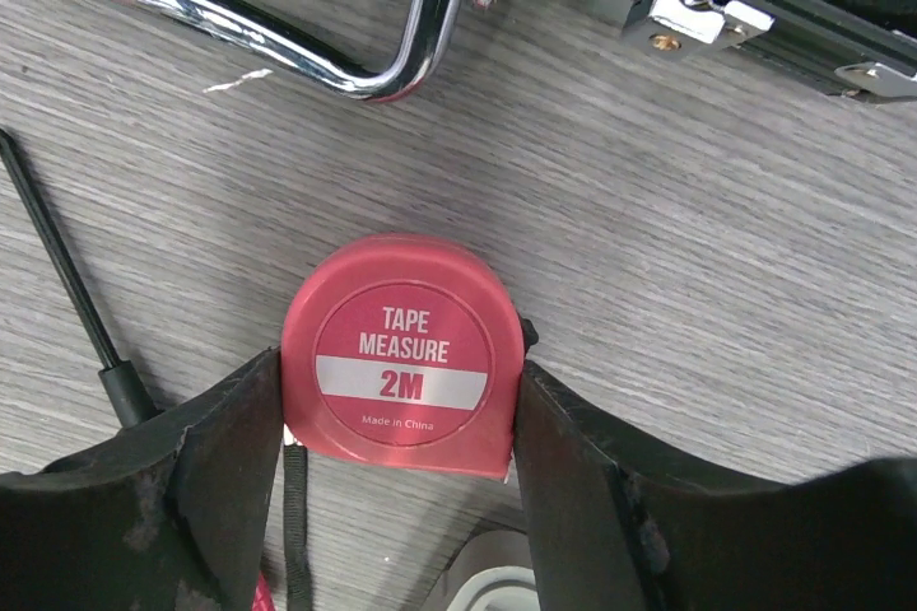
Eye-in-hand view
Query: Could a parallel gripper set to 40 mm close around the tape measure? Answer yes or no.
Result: no
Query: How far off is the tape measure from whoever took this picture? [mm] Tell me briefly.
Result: The z-distance from the camera to the tape measure is 126 mm.
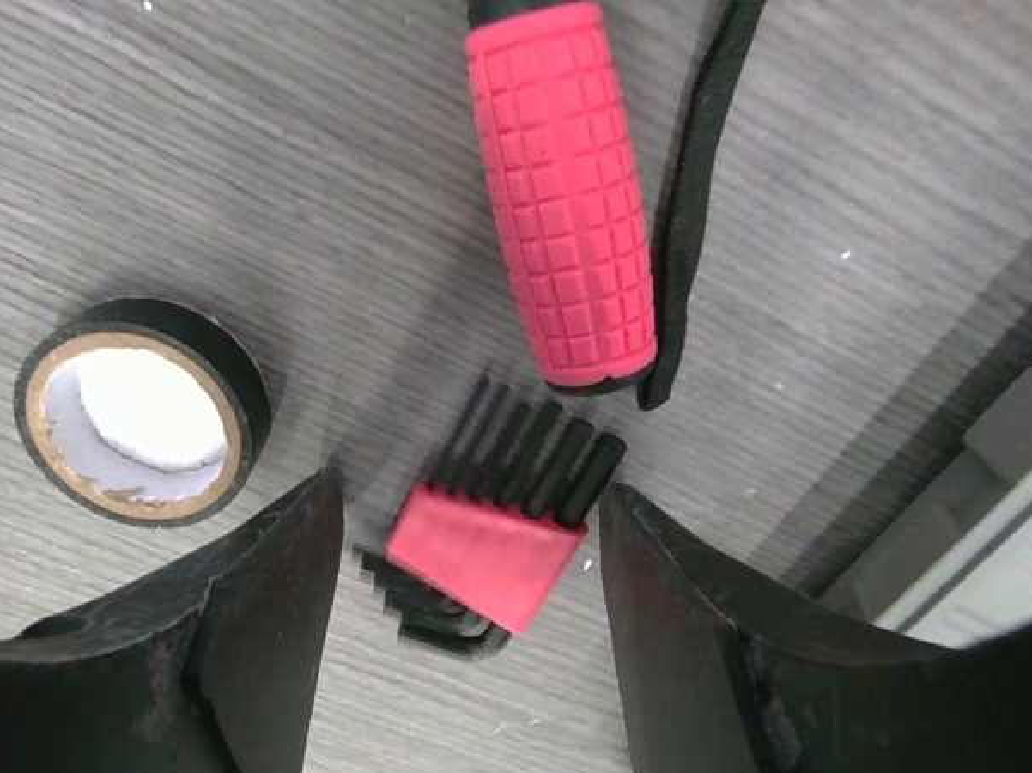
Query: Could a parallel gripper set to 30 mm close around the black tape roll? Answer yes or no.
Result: no
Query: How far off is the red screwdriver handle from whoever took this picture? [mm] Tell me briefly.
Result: The z-distance from the camera to the red screwdriver handle is 97 mm.
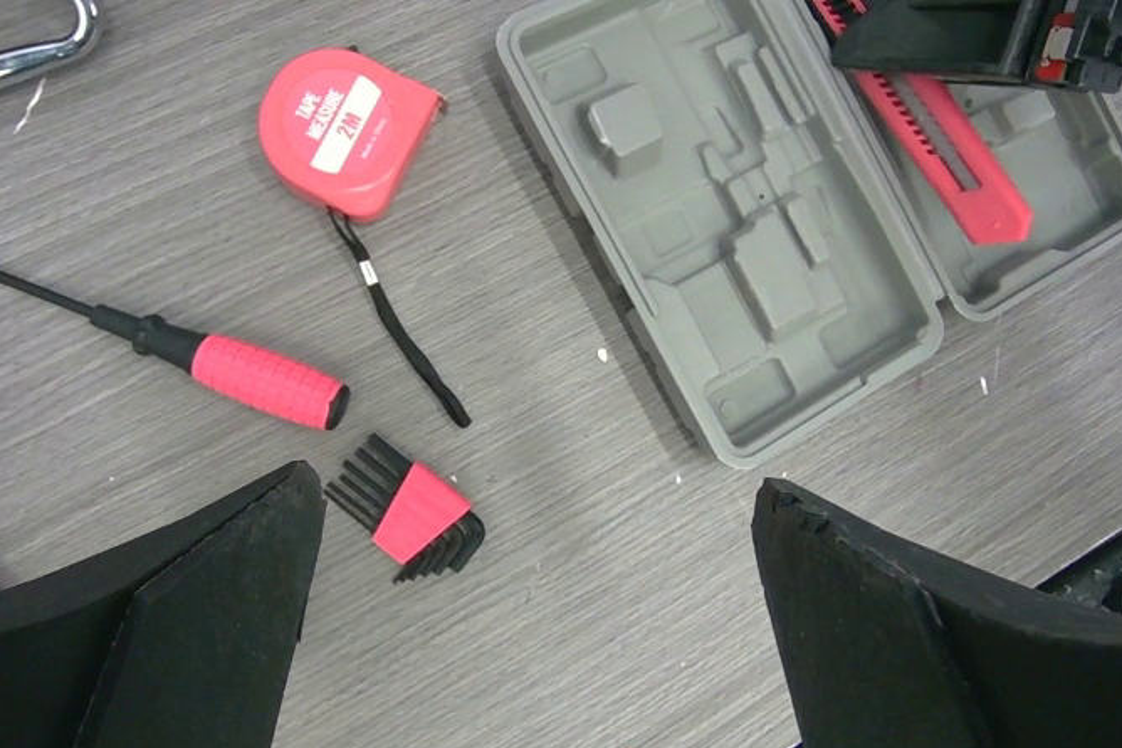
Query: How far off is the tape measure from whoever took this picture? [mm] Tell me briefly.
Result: The z-distance from the camera to the tape measure is 274 mm.
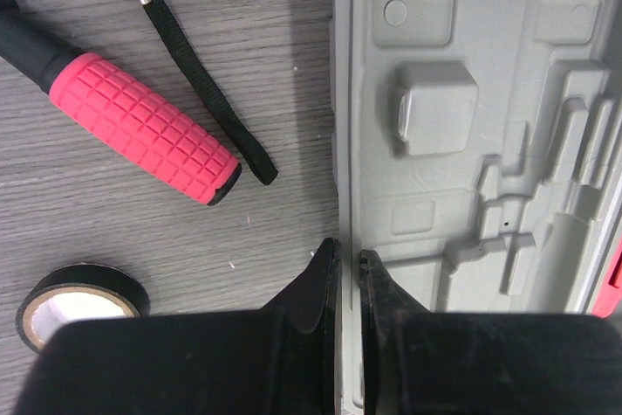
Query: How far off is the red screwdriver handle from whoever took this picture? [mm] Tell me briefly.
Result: The z-distance from the camera to the red screwdriver handle is 107 mm.
